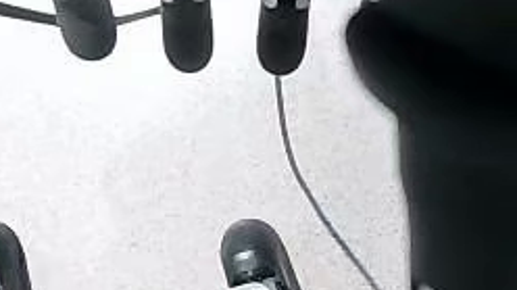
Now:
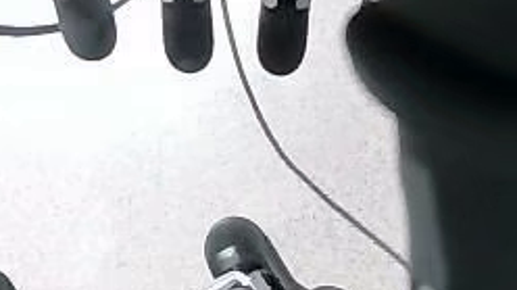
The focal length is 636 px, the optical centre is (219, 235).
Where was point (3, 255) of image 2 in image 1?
[15, 213]
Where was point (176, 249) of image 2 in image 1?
[188, 239]
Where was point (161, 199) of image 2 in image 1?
[185, 188]
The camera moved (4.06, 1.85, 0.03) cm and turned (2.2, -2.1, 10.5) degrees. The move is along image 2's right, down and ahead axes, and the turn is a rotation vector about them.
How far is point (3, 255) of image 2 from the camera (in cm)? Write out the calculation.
Match in image 1: (15, 213)
Lens distortion: small
Without the rotation = (15, 213) rotated by (-2.2, 2.1, -10.5) degrees = (42, 272)
Parallax in x = 42 - 3 = 39 px
Pixels from centre = 42 - 219 = -177 px
Depth = (focal length × move right - pixels from centre × move ahead) / parallax = (636 × 4.06 - (-177) × 0.03) / 39 = (2582.16 - (-5.31)) / 39 = 2587.47 / 39 = 66.3 cm
